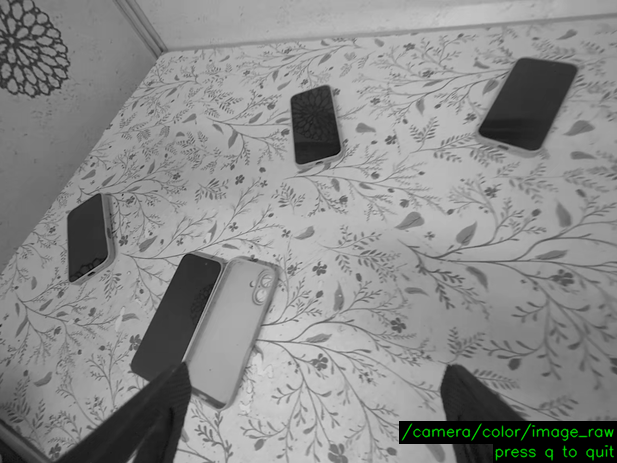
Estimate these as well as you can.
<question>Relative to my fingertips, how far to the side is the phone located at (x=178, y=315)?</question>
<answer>0.174 metres left</answer>
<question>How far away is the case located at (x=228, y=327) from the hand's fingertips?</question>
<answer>Roughly 0.255 metres</answer>
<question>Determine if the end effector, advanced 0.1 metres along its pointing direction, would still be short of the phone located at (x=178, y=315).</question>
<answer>Yep</answer>
